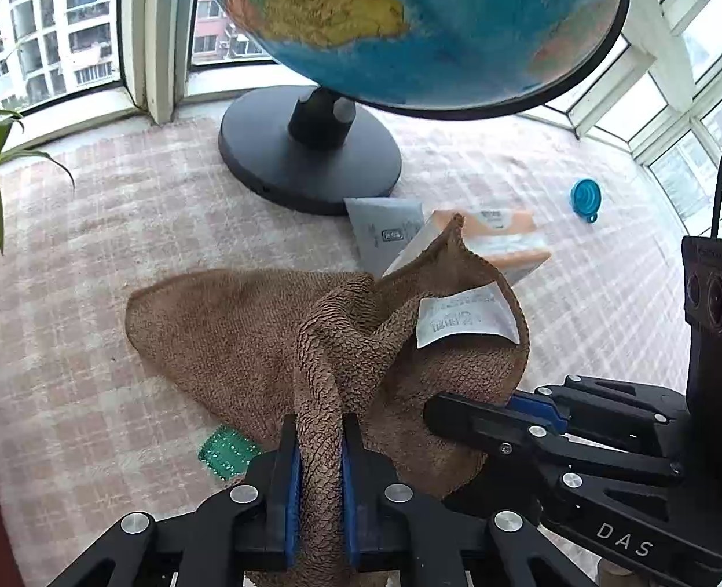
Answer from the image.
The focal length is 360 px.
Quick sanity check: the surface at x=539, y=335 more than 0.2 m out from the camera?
yes

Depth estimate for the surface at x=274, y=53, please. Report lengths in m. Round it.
0.16 m, roughly.

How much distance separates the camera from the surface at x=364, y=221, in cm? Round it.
The depth is 28 cm.

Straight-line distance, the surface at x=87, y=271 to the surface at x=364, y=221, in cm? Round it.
Best guess: 22 cm.

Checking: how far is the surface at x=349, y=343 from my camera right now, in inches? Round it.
5 in.

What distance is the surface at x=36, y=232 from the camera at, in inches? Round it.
I'd estimate 7 in.

